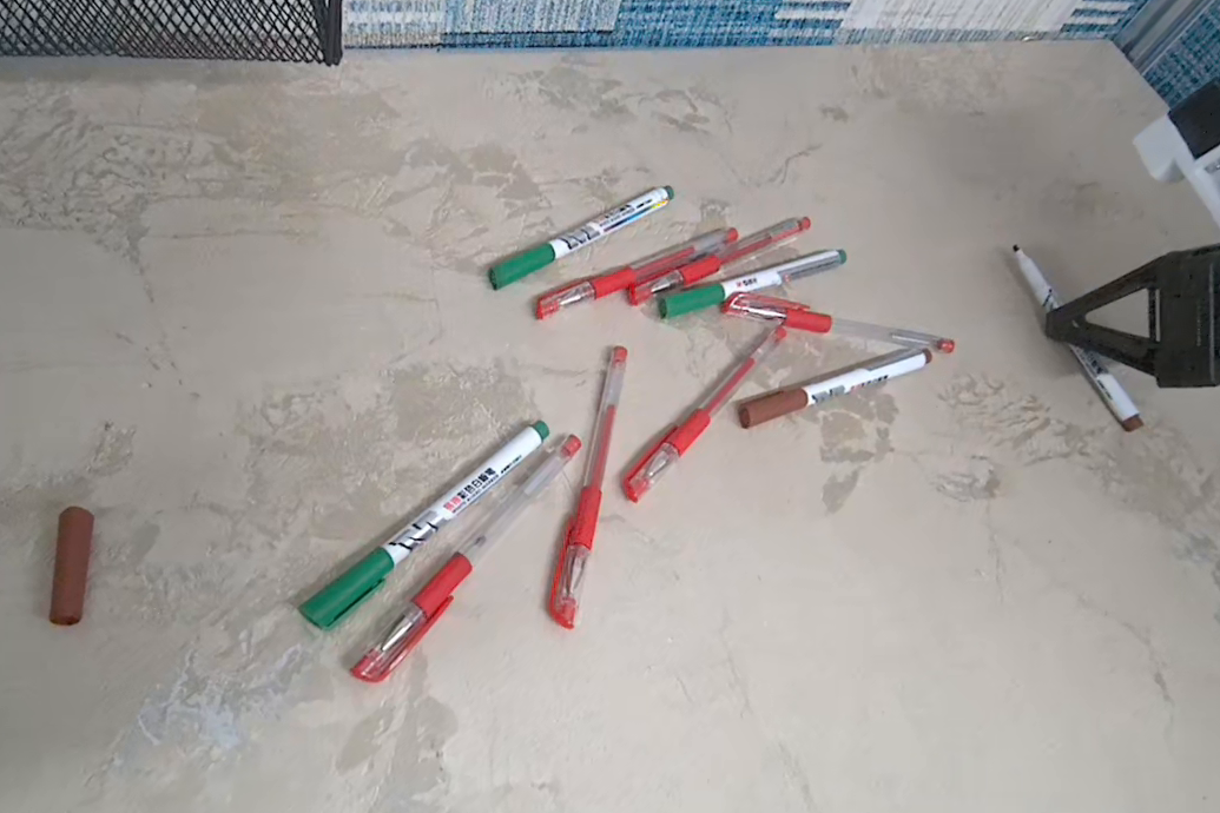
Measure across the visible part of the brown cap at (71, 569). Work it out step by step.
Physical size ≈ 4.3 cm
Edges: (66, 625), (77, 507)
Size in the image = sqrt((77 - 66)^2 + (625 - 507)^2) = 119 px
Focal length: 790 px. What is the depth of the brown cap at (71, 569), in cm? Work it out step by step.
Distance from the camera = focal length * physical size / size in the image = 790 * 4.3 / 119 = 28.5 cm
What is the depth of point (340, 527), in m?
0.35
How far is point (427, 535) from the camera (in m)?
0.35
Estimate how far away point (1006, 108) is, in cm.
64.1
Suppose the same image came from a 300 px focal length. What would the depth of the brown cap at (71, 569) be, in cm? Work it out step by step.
Distance from the camera = focal length * physical size / size in the image = 300 * 4.3 / 119 = 10.8 cm
